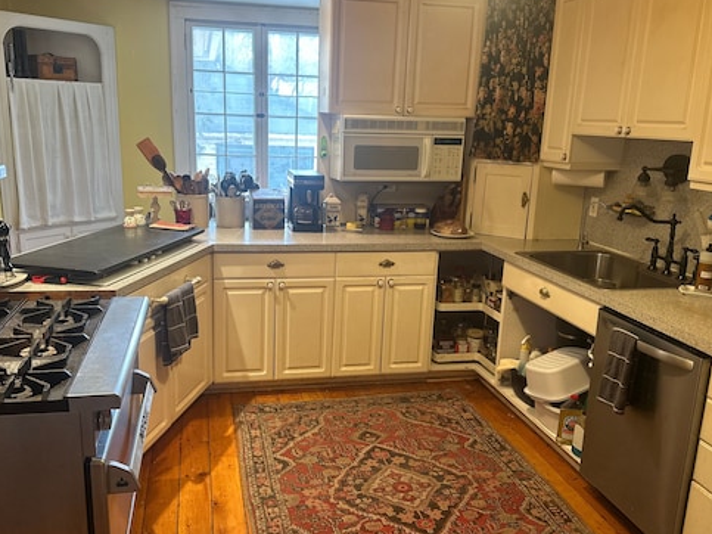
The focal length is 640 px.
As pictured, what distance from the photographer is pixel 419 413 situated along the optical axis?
345 centimetres

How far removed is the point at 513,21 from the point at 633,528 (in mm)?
2626

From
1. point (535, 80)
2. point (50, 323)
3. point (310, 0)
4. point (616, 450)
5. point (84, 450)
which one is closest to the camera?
point (84, 450)

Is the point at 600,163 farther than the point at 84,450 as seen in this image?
Yes

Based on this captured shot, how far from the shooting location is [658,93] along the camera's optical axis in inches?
109

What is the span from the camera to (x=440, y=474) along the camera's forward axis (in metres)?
2.86

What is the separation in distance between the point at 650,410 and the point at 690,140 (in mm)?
1094

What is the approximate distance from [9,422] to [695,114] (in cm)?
257

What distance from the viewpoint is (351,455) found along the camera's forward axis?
2.99 m

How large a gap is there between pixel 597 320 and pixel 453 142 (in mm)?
1525

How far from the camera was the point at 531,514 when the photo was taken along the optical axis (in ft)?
8.51

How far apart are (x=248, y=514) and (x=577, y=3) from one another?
9.44 feet

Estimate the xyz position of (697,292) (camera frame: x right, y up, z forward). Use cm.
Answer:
(139, -11, 262)

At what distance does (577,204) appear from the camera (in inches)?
148

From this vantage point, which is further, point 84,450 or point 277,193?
point 277,193

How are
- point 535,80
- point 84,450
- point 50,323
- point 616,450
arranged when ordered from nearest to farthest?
point 84,450 → point 50,323 → point 616,450 → point 535,80

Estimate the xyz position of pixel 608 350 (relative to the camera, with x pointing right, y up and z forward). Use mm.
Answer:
(975, -324, 2487)

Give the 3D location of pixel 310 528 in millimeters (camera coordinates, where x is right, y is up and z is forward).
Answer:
(-176, -1009, 2439)

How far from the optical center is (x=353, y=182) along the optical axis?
4.04 meters

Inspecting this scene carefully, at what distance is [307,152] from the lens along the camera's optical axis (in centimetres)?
489

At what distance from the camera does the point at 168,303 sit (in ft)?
9.10

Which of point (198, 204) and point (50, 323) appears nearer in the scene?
point (50, 323)

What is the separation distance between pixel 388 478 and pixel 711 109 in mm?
1973
